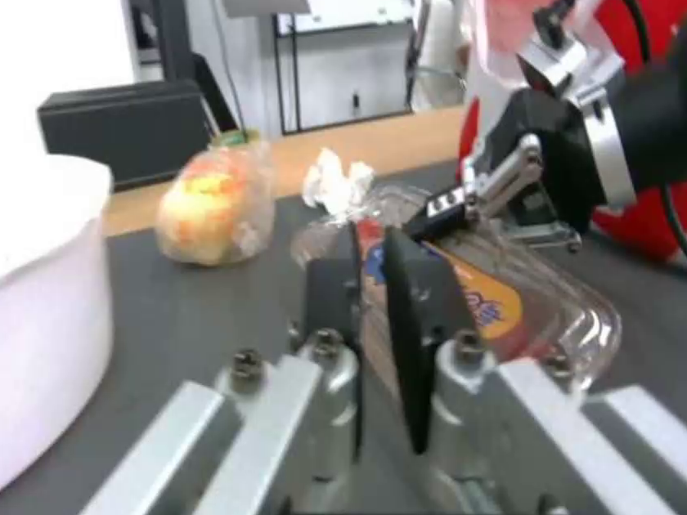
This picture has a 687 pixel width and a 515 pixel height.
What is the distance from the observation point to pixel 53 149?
499mm

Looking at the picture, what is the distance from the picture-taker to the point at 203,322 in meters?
0.302

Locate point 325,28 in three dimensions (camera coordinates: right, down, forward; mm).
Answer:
(-134, -1243, 2849)

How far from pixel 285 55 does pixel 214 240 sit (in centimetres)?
263.2

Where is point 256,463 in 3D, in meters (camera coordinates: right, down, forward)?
(-0.014, 0.025, 0.064)

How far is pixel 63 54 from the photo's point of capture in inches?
22.88

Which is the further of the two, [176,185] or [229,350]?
[176,185]

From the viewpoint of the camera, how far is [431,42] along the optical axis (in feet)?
7.627

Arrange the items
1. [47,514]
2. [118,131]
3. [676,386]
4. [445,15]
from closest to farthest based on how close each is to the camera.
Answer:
[47,514]
[676,386]
[118,131]
[445,15]

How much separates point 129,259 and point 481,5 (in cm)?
37.7

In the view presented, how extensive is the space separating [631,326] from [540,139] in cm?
14.8

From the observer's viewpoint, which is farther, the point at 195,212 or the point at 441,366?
the point at 195,212

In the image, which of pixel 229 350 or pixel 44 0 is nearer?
pixel 229 350

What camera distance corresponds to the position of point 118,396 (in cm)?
24.7

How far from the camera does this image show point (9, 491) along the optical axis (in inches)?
7.77

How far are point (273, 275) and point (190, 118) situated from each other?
1.004ft

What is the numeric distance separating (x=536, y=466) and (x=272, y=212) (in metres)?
0.350

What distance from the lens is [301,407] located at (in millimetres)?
74

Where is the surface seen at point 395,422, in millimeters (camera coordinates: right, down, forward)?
(29, 70, 225)

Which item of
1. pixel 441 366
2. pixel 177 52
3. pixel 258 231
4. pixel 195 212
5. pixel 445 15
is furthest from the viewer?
pixel 445 15

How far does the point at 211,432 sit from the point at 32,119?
2.324 ft

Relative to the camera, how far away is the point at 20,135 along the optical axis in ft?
1.934

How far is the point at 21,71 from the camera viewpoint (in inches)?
22.34
